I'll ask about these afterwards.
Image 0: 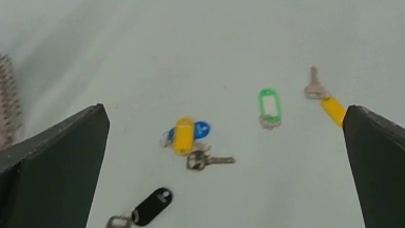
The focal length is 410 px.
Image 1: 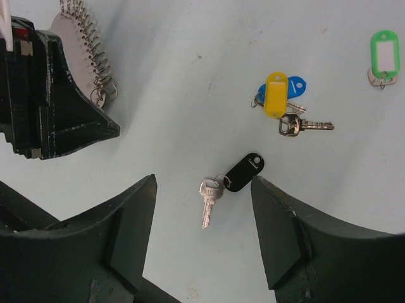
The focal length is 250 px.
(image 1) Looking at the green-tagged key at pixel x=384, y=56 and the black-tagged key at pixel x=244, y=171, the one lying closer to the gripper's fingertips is the black-tagged key.
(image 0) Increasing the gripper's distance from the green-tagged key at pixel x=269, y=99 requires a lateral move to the left.
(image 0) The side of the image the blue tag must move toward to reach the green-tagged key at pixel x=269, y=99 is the right.
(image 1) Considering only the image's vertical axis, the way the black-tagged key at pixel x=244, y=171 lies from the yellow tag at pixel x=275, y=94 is down.
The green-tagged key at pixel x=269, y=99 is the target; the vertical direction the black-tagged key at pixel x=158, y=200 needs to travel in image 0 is up.
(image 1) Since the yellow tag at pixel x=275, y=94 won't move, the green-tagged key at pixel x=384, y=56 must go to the left in the image to meet it.
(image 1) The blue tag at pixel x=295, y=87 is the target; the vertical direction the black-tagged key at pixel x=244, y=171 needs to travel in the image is up.
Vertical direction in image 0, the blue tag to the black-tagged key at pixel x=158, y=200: down.
